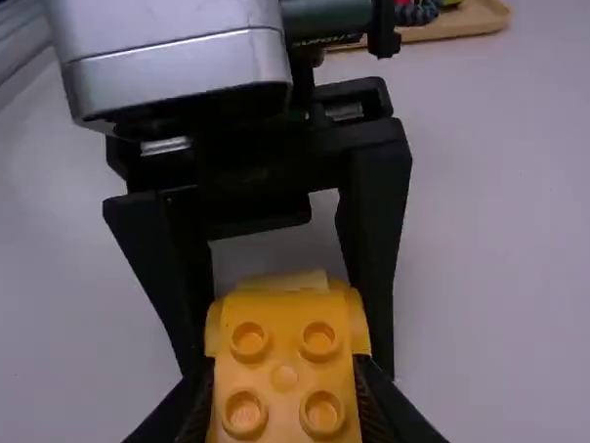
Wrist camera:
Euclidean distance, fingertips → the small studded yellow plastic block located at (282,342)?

about 1.2 cm

